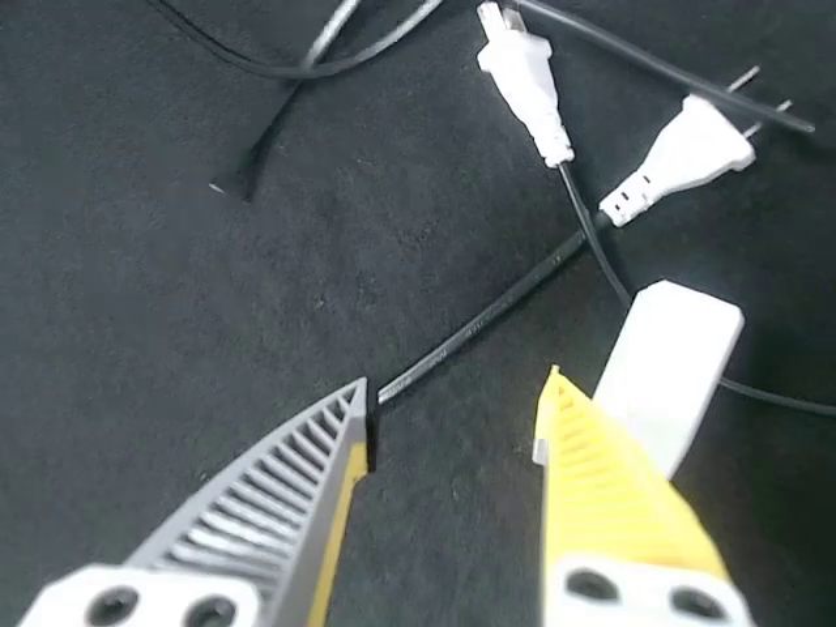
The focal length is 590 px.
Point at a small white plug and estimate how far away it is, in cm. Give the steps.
Pixel: (515, 55)
Edges: (504, 97), (549, 66)
Apparent size = √((549 - 504)² + (97 - 66)²) = 55 px
Actual size ≈ 1.6 cm
Distance = focal length · actual size / apparent size = 590 · 1.6 / 55 = 17.2 cm
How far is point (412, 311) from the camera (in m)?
0.193
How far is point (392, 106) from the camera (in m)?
0.203
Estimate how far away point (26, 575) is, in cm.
22.6
